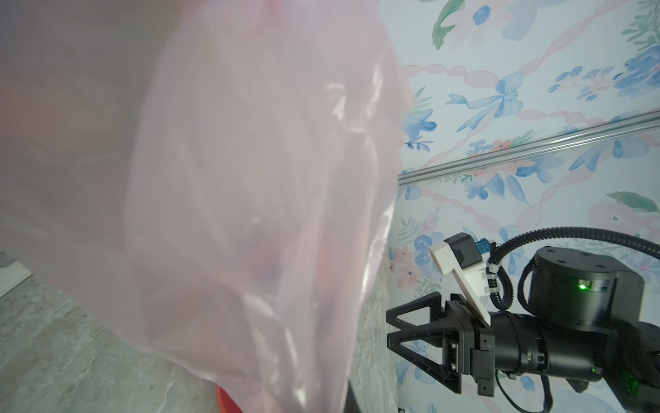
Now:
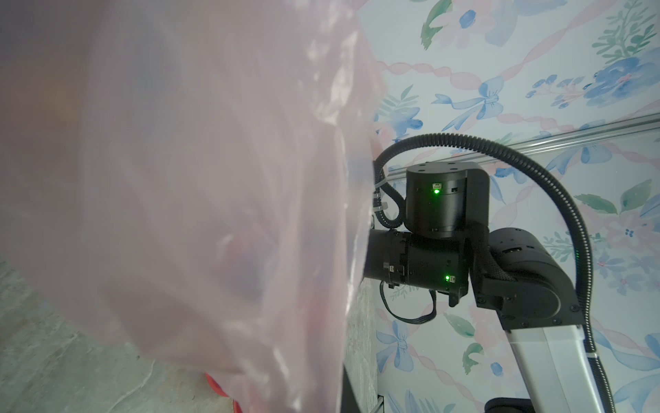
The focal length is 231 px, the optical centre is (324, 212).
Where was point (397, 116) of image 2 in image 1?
[409, 119]
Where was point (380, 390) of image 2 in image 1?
[401, 404]
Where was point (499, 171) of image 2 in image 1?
[520, 170]
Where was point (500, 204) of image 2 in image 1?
[523, 205]
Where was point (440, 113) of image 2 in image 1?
[455, 113]
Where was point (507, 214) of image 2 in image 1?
[532, 216]
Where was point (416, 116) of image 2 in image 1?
[429, 118]
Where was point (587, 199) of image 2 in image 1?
[623, 197]
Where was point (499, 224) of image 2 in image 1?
[523, 227]
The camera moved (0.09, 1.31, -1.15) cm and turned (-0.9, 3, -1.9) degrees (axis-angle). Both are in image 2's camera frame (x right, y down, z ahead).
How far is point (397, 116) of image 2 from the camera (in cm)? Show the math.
Match in image 1: (409, 119)
Lens distortion: small, but non-square pixels can throw off triangulation
Depth ~ 66.8 cm
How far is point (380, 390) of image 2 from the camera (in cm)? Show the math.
Match in image 1: (401, 404)
Lens distortion: small, but non-square pixels can throw off triangulation
Depth ~ 76.8 cm
